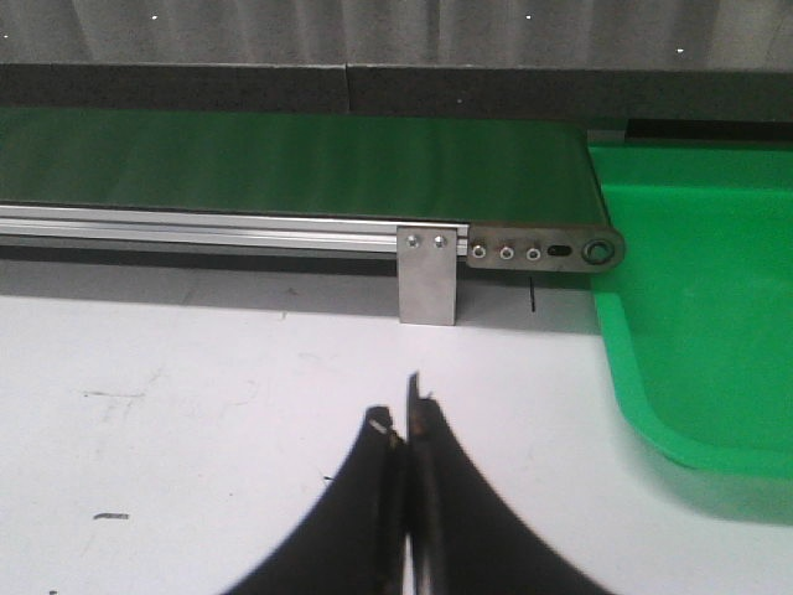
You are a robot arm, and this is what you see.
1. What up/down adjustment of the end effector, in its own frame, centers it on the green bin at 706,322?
0.079 m down
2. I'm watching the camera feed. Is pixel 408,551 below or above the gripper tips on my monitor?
below
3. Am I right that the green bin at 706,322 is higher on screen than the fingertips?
yes
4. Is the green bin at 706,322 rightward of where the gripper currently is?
yes
